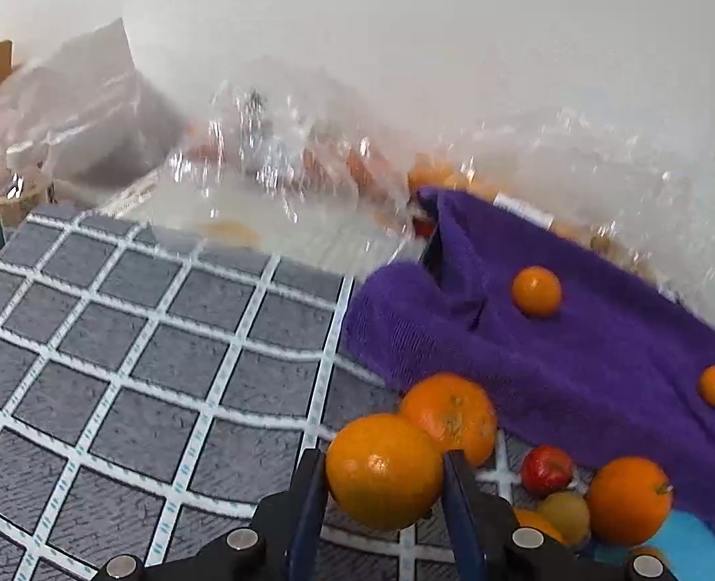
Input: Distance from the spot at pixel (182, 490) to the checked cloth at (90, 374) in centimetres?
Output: 6.7 centimetres
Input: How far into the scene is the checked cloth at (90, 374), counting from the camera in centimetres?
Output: 14.4 centimetres
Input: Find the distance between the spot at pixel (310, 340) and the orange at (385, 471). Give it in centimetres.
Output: 10.3 centimetres
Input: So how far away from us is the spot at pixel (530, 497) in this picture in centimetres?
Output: 14.6 centimetres
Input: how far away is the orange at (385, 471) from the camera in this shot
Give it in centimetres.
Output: 9.6 centimetres
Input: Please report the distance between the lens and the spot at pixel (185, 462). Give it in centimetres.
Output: 12.8 centimetres
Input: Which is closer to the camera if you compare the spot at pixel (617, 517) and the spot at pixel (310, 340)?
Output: the spot at pixel (617, 517)
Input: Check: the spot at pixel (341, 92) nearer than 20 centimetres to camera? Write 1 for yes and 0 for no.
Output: 0
